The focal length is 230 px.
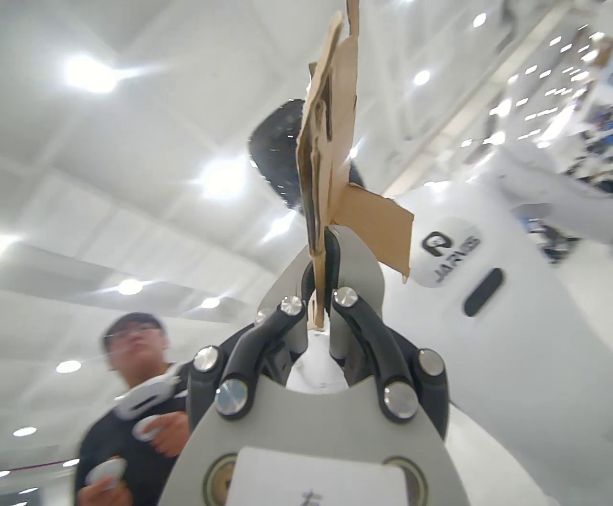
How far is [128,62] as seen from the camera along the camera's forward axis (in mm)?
2195

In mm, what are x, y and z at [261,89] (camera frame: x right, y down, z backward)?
(-689, -2080, -2991)

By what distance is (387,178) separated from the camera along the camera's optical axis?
18.491 feet

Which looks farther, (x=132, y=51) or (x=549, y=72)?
(x=549, y=72)

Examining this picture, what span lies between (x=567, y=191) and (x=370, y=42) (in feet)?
14.258

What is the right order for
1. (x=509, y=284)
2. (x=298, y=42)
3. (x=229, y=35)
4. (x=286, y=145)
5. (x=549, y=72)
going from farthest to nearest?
(x=549, y=72)
(x=298, y=42)
(x=229, y=35)
(x=286, y=145)
(x=509, y=284)

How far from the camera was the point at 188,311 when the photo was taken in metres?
4.429

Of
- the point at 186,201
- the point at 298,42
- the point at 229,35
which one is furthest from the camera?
the point at 186,201

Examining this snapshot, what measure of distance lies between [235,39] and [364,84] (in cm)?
225.0

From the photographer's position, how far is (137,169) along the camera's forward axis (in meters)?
2.880

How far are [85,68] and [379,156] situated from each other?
4917 millimetres

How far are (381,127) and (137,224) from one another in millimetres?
4676

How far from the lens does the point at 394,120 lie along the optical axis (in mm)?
4592

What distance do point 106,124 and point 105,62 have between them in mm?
650

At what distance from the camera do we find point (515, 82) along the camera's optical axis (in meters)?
4.202

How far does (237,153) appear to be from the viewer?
3.317 meters

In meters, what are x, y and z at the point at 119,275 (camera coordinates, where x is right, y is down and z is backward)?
(-3.174, 0.498, -3.556)

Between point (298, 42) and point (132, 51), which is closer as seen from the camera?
point (132, 51)

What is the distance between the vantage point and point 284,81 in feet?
10.097

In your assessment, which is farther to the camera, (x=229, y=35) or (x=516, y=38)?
(x=516, y=38)

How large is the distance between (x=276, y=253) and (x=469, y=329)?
477.3cm

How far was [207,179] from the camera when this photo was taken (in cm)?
335.0

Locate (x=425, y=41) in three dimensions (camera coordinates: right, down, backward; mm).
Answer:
(1866, -3395, -3658)
